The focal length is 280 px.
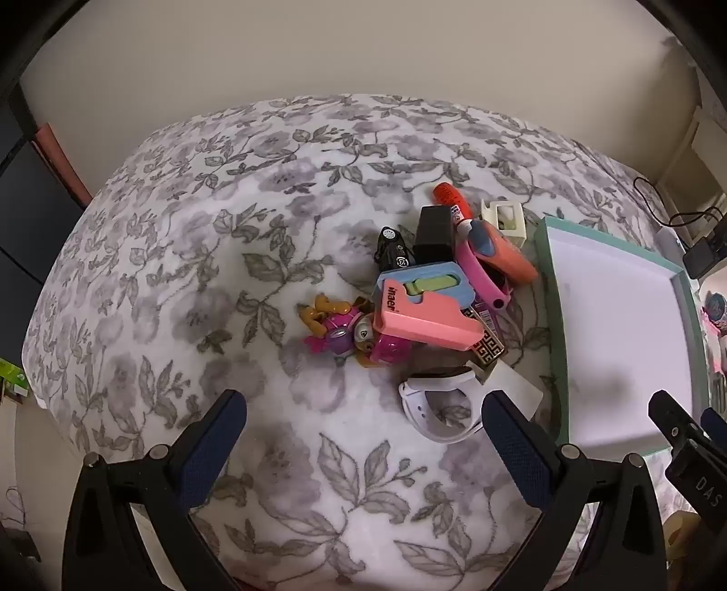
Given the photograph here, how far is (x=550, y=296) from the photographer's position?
20.4cm

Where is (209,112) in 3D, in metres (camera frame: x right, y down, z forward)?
(-0.367, -0.479, 0.465)

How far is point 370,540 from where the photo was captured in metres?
0.150

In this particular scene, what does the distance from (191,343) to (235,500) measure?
0.470ft

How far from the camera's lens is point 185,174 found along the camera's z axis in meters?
0.346

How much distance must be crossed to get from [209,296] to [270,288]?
66mm

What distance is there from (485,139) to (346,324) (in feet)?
1.156

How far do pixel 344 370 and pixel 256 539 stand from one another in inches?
6.21

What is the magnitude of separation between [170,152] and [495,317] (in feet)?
2.065

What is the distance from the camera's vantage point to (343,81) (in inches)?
15.62

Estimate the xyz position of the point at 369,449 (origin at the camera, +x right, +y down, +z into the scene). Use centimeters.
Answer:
(0.5, 9.7, 18.1)

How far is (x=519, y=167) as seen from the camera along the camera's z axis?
11.58 inches

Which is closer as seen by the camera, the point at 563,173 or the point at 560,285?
the point at 560,285

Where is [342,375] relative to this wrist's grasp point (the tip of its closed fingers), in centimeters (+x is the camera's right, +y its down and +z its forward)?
(-1.4, 1.3, 7.4)

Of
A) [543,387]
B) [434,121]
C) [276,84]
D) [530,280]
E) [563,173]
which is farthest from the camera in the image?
[276,84]

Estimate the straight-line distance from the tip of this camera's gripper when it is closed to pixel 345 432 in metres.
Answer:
0.077

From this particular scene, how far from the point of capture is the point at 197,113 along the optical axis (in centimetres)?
47.6

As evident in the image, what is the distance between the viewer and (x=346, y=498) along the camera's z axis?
166 millimetres

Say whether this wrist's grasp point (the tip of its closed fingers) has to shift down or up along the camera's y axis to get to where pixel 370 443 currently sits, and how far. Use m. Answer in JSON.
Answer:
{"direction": "down", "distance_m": 0.058}

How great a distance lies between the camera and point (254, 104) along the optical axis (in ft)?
1.442

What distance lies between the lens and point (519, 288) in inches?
8.88

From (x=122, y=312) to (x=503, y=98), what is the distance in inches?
26.66

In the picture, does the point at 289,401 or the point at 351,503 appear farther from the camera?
the point at 289,401

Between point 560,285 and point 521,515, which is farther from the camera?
point 560,285

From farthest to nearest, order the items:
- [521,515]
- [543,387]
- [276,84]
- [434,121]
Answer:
[276,84], [434,121], [543,387], [521,515]

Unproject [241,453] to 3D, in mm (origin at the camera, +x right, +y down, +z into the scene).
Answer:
(-93, 109, 181)

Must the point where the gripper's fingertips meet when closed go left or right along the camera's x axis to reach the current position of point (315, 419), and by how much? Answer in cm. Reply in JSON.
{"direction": "left", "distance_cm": 3.4}
